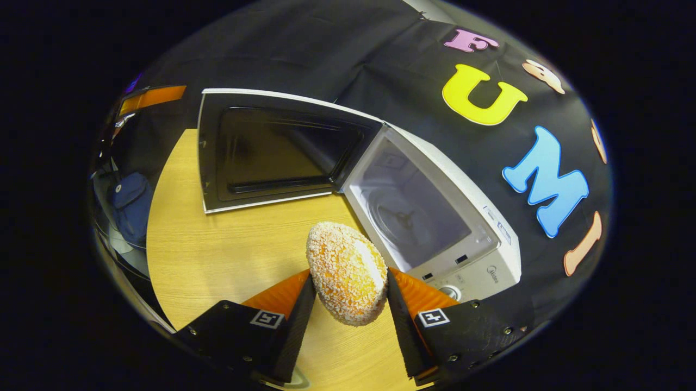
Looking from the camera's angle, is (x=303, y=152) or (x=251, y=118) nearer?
(x=251, y=118)

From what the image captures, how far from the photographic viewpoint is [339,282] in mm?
108

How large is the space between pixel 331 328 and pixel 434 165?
36.2 centimetres

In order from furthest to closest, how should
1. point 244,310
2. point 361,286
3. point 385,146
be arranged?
point 385,146, point 361,286, point 244,310

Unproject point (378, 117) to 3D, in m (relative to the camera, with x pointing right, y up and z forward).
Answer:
(0.150, 0.474, 0.777)

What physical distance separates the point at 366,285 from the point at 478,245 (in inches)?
7.36

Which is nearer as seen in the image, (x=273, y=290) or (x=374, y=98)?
(x=273, y=290)

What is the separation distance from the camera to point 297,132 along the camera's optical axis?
9.76 inches

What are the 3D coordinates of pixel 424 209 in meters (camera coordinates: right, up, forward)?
(0.226, -0.033, 0.478)

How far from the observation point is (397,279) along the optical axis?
119mm

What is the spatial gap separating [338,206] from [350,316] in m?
0.361

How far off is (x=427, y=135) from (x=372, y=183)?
1.329 ft

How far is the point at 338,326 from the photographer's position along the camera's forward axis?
0.726 feet

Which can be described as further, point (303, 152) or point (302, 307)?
point (303, 152)

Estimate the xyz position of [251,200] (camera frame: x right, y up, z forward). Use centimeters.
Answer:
(-18.8, -0.3, 29.8)

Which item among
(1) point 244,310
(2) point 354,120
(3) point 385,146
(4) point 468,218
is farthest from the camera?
(3) point 385,146

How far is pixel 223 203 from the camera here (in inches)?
10.05

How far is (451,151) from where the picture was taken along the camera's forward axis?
57.3 cm

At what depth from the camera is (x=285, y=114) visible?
204 millimetres

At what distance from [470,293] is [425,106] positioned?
782mm

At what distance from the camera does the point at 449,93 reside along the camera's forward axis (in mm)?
513

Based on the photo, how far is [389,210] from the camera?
0.446m

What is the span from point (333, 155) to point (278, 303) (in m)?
0.330
